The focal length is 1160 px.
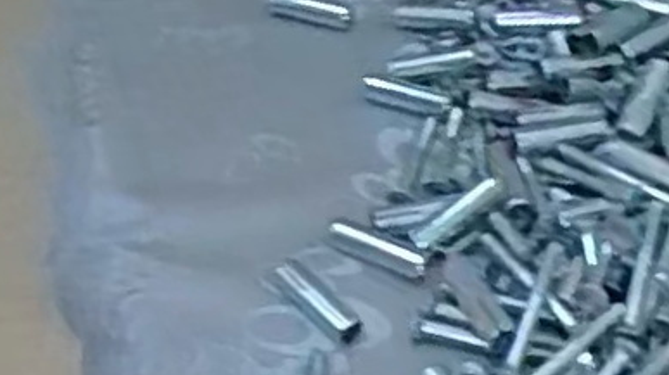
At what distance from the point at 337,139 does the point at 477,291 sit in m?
0.10

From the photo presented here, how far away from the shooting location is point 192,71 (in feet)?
1.73

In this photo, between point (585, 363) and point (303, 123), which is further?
point (303, 123)

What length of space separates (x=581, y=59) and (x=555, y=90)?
0.059ft

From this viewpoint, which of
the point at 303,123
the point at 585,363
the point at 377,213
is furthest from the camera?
the point at 303,123

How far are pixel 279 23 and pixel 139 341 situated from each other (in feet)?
0.61

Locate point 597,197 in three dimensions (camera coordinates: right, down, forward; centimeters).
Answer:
(10.2, 0.4, 44.6)

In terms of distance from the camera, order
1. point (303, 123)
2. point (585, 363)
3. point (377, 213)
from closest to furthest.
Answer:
1. point (585, 363)
2. point (377, 213)
3. point (303, 123)

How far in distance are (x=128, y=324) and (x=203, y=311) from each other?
0.03 metres

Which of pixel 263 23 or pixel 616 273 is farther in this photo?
pixel 263 23

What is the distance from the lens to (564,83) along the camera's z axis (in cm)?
49.0

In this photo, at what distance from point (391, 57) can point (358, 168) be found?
71mm

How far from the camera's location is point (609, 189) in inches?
17.50

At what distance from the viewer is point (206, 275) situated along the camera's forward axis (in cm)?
43.5

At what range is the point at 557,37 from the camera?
1.652ft

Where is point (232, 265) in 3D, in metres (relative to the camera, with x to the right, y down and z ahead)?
(-0.038, 0.029, 0.440)

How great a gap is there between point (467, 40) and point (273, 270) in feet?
0.51

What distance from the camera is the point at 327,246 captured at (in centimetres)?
44.6

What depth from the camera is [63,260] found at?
462 millimetres

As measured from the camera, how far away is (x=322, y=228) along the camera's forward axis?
17.77 inches

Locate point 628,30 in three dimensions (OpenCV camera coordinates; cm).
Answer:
(13.1, -7.0, 50.6)

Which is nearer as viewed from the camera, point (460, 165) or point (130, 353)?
point (130, 353)

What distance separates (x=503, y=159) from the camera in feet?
1.56
